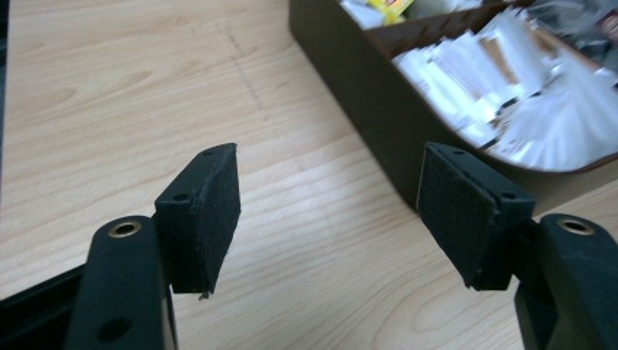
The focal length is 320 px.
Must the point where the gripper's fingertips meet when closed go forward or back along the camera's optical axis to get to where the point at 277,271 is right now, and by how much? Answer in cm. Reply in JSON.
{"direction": "forward", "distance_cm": 4.5}

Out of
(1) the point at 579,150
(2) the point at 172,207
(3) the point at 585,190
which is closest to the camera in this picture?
(2) the point at 172,207

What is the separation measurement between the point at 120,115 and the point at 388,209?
181 mm

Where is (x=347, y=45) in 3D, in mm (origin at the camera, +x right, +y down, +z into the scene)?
(23, -77, 187)

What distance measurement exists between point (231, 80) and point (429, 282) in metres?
0.18

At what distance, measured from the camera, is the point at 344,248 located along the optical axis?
165 mm

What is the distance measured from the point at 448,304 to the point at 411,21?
0.16 meters

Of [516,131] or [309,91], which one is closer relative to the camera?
[516,131]

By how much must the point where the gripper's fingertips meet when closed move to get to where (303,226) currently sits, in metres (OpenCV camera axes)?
(-0.013, 0.026, 0.059)

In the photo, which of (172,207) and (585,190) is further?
(585,190)

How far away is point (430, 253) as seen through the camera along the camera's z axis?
16.7 cm

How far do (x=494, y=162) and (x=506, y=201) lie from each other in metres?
0.06

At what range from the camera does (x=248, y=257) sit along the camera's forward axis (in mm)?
160

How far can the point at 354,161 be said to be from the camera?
0.20 metres

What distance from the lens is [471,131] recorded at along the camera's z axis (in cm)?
16.7

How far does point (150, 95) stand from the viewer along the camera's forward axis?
21.8cm

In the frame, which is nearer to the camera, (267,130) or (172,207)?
(172,207)

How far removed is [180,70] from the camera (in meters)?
0.23

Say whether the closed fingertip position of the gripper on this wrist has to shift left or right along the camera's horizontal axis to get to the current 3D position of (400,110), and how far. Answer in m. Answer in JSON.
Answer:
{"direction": "right", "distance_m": 0.036}

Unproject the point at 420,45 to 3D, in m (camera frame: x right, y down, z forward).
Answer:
(0.074, -0.086, 0.210)

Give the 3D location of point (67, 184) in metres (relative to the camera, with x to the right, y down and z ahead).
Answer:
(-0.136, 0.005, 0.176)

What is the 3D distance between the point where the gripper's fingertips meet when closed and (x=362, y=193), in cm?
7.6

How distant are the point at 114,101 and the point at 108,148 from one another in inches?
1.63

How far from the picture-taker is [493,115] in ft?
0.56

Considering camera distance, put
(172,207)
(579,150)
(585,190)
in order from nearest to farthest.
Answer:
(172,207)
(579,150)
(585,190)

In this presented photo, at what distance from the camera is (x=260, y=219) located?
172 millimetres
